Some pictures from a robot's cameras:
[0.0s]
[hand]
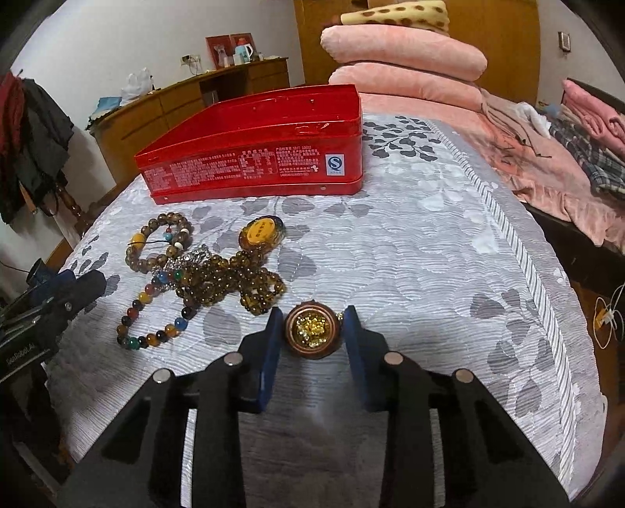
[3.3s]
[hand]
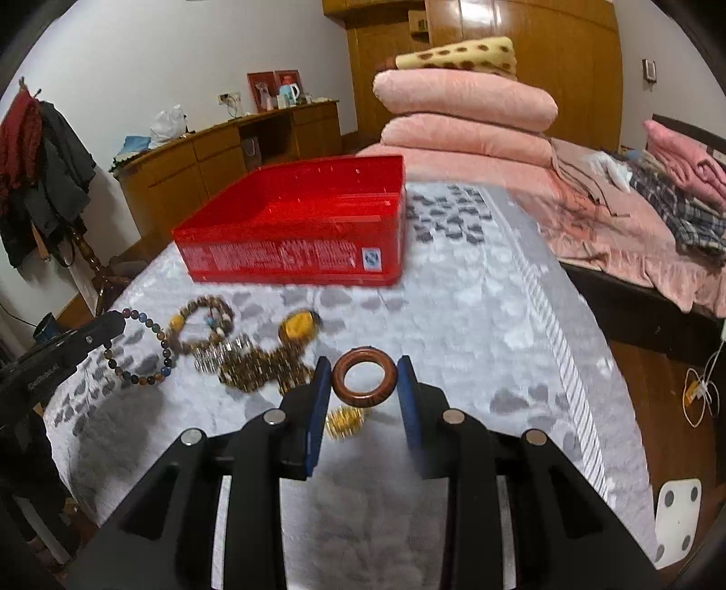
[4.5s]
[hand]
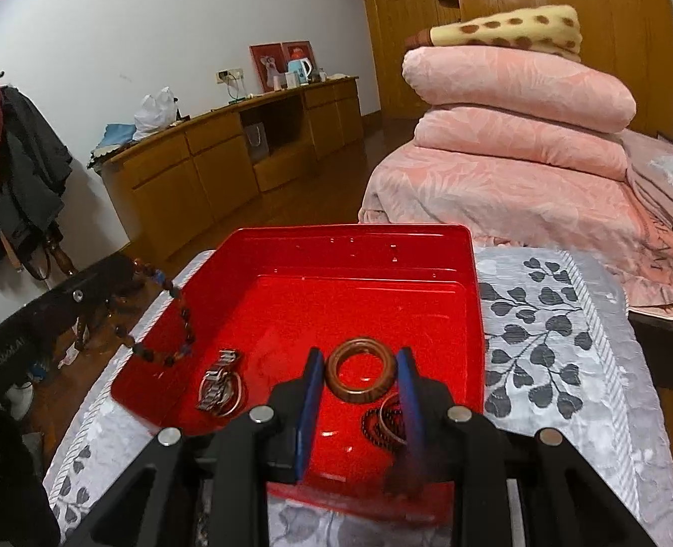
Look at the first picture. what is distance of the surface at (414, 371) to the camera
6.6 cm
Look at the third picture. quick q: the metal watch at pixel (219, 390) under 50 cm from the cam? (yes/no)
yes
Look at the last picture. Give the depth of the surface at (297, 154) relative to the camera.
199.3 cm
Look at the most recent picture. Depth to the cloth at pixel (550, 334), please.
21.7 cm
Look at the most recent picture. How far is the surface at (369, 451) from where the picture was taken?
18.0 cm
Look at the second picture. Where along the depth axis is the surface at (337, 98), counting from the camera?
299.0 cm
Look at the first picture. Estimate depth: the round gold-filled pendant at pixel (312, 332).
11.3 cm
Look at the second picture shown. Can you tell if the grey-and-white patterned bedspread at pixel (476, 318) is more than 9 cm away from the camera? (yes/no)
yes
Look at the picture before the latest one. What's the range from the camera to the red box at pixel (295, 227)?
22.1 cm
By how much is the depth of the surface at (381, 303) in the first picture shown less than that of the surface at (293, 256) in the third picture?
20.4 cm
